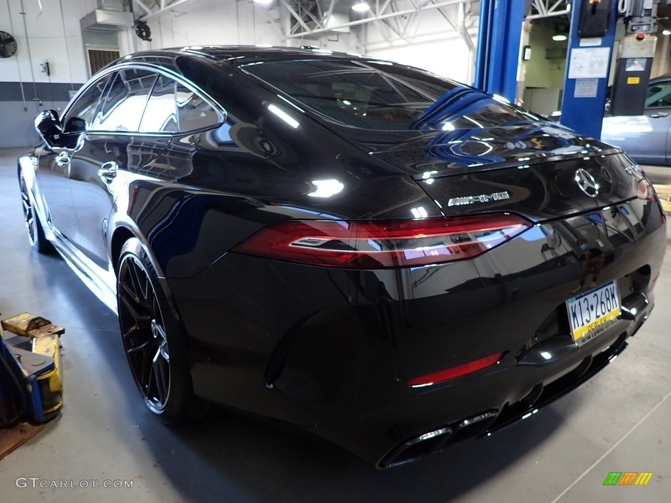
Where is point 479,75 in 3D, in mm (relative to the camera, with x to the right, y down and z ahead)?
(1366, -1671, 4668)

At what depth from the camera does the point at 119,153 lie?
1.84 m

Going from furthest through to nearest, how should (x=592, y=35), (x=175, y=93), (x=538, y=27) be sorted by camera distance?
(x=538, y=27) → (x=592, y=35) → (x=175, y=93)

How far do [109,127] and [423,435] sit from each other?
187cm

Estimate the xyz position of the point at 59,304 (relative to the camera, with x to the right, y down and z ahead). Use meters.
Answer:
(-1.52, 0.29, 2.71)

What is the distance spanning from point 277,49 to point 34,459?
1.65 meters

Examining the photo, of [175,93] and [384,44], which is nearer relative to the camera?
[175,93]

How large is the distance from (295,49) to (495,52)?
2.98 metres

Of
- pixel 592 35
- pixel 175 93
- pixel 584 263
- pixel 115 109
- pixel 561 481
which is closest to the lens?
pixel 584 263

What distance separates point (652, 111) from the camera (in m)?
6.38

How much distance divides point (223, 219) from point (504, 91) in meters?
3.96

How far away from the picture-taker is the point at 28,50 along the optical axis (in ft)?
41.0

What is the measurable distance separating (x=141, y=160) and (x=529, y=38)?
17916 mm

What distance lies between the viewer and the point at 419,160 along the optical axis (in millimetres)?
1142

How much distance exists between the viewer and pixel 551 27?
17469 mm

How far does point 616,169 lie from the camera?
4.76 feet

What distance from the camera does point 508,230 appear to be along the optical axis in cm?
108

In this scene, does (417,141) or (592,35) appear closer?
(417,141)

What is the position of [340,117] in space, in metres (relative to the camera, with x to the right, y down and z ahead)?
(0.01, -0.37, 1.36)

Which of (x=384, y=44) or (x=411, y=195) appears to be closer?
(x=411, y=195)

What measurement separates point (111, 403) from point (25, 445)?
0.95 feet

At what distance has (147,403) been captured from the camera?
173cm

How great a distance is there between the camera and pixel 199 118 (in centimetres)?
154
